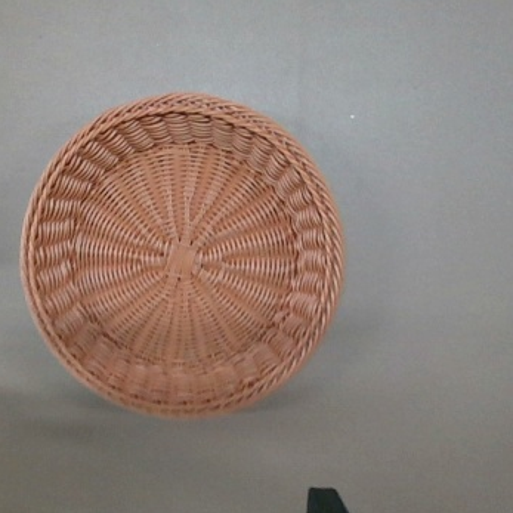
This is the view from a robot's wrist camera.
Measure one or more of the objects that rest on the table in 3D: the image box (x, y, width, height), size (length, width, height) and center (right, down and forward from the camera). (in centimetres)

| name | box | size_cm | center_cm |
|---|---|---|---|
| round wicker basket | [21, 93, 322, 324] | [28.2, 28.2, 5.6] | [-7.1, 0.4, 54.2] |

